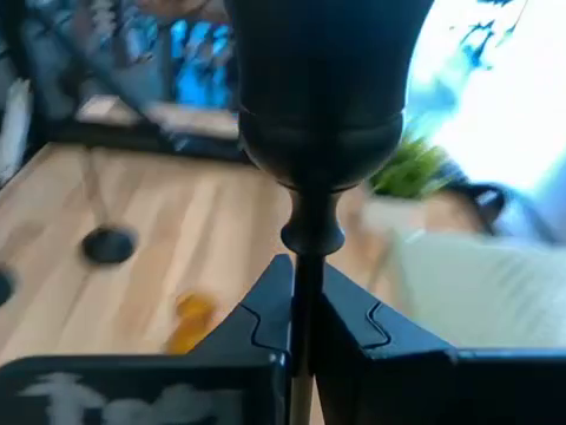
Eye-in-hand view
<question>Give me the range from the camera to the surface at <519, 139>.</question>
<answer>I'd say 293.2 centimetres.</answer>
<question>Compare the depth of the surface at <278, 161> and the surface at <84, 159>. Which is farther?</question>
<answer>The surface at <84, 159>.</answer>
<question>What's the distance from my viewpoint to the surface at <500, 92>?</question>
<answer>Close to 363.4 centimetres.</answer>
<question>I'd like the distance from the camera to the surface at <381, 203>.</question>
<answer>Somewhere near 52.1 centimetres.</answer>
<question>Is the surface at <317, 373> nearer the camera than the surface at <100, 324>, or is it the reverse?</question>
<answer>The surface at <317, 373> sits closer.</answer>
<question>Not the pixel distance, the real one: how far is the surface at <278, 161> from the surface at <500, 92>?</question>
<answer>About 424.8 centimetres.</answer>
